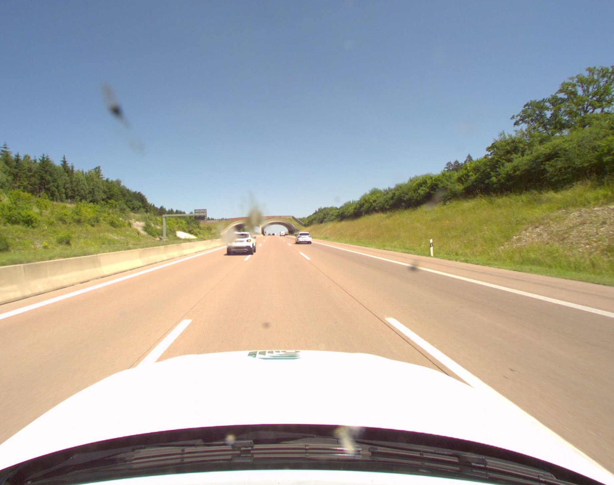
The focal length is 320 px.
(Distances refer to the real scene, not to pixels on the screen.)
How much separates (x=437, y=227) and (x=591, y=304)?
72.0ft

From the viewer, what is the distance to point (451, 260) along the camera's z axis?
16.6 meters

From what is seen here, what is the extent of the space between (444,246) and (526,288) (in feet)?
50.8

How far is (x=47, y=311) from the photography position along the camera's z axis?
592cm

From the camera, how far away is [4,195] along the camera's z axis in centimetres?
4488

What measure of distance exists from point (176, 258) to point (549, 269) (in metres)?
17.5

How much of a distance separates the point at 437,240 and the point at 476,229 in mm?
2652

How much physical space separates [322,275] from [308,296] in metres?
3.74

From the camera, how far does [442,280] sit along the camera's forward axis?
33.5ft

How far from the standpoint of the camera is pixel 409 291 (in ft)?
27.2

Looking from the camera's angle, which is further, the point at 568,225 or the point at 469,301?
the point at 568,225

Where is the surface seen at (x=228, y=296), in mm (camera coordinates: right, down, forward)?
(-1902, 1264, 7543)

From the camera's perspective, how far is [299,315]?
5.89 metres

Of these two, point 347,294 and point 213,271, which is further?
point 213,271

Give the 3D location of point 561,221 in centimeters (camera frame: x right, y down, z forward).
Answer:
(1335, -116, 1888)

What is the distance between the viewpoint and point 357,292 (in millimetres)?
8160

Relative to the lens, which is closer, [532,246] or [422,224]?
[532,246]

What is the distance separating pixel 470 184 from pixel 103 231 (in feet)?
205

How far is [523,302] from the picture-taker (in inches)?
282

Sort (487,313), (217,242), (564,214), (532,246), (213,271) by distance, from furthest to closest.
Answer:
(217,242) → (564,214) → (532,246) → (213,271) → (487,313)

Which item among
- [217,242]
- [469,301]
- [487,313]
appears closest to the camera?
[487,313]

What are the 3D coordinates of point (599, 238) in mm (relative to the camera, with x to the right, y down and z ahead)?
(12211, -229, 15256)

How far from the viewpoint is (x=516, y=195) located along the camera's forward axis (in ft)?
85.9
